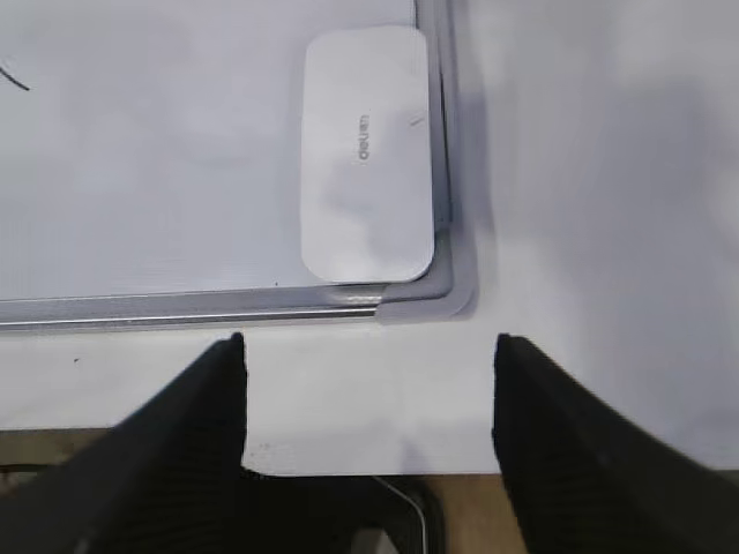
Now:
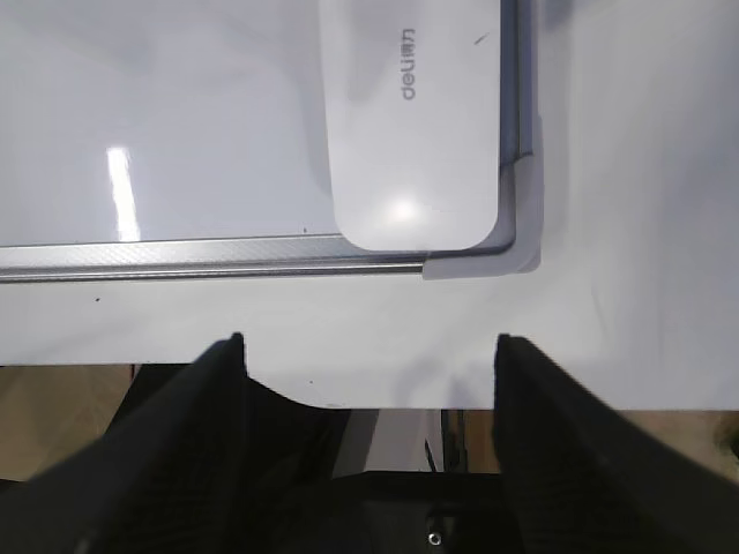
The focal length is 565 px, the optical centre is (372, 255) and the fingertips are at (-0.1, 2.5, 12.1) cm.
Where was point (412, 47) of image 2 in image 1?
[367, 125]
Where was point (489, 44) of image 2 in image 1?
[422, 128]
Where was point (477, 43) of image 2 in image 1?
[413, 125]
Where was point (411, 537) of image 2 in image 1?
out of view
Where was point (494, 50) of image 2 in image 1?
[426, 133]
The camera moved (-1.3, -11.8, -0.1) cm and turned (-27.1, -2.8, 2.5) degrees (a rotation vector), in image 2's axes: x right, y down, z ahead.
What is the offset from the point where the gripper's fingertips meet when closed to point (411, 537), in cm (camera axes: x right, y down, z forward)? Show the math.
Match in image 1: out of view, so can't triangulate
Estimated depth ≈ 29.4 cm
Right of the camera ≈ 2.0 cm
Down from the camera ≈ 14.5 cm
Offset = (right, down, depth) - fingertips = (2.0, 14.5, 29.4) - (-0.1, 2.5, 12.1) = (2.1, 12.0, 17.3) cm
Between the fingers? no
